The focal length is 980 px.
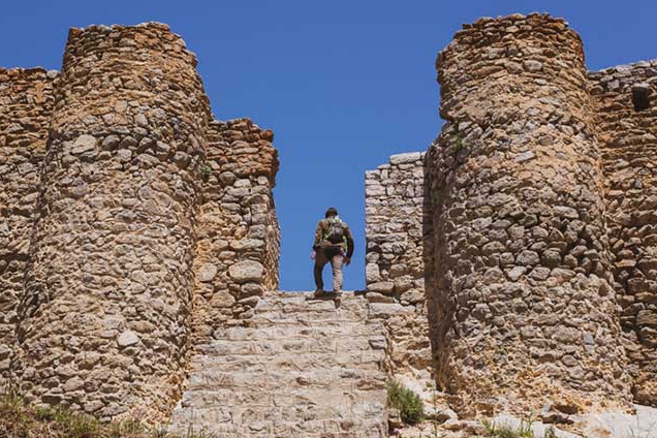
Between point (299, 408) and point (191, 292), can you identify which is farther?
point (191, 292)

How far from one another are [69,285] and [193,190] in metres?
2.49

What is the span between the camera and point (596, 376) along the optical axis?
12.4m

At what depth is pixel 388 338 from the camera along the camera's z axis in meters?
13.4

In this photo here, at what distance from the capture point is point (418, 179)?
15355 millimetres

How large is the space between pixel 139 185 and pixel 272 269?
8.57ft

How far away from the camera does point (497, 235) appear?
43.4 ft

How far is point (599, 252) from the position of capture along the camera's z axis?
13.4 meters

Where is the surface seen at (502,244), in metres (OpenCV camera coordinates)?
(2.32, 0.34, 13.15)

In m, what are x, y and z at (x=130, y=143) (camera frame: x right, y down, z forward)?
(-2.79, -1.07, 13.81)

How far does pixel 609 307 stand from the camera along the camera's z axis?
13.2 m

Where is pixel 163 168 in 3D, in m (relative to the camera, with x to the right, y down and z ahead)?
(-2.34, -0.71, 13.94)

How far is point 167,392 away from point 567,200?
5.91 m

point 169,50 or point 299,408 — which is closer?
point 299,408

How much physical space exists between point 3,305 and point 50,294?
142 cm

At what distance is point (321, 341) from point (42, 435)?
13.2 feet

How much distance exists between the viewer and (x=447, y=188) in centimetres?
1416

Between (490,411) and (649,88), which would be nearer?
(490,411)

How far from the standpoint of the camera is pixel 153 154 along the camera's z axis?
45.6 feet

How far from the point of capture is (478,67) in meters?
14.4

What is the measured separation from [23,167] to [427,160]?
616cm
